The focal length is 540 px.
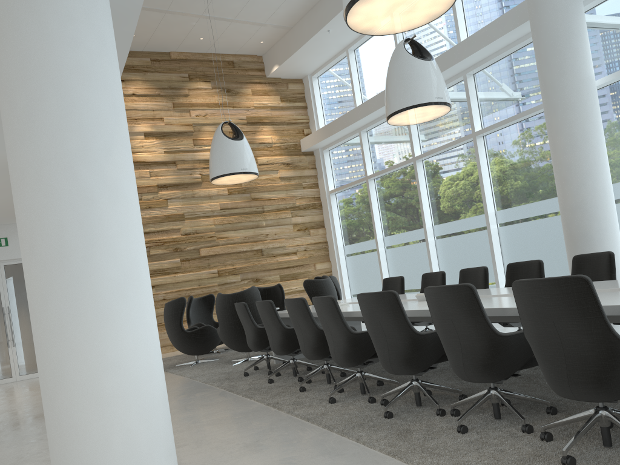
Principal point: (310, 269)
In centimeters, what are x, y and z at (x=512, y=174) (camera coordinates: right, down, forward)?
(334, -158, 886)

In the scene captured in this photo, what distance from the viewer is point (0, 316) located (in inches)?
415

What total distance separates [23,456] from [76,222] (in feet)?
9.49

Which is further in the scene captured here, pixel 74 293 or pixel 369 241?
pixel 369 241

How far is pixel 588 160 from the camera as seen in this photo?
6.82 meters

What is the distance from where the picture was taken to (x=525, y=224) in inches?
345

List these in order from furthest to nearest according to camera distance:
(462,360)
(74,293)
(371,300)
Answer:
(371,300) → (462,360) → (74,293)

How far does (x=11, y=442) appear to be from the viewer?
524 cm

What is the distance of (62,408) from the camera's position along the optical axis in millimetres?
2772

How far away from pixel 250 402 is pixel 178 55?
376 inches

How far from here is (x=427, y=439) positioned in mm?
3442

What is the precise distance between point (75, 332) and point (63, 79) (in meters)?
1.32

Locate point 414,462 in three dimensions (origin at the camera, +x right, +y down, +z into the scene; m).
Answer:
(0.60, 1.10, 3.08)

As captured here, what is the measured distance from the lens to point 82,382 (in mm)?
2754

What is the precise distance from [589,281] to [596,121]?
5267 millimetres

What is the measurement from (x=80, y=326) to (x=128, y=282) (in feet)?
1.08

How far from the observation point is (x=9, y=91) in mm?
2817

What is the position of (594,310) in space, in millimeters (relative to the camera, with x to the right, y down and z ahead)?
(1358, 197, 2566)

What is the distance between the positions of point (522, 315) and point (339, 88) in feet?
35.3

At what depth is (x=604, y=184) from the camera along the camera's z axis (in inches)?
269

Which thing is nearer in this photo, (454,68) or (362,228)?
(454,68)

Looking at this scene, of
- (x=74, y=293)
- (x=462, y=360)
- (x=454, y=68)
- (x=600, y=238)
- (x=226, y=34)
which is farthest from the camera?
(x=226, y=34)

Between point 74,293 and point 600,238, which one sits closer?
point 74,293
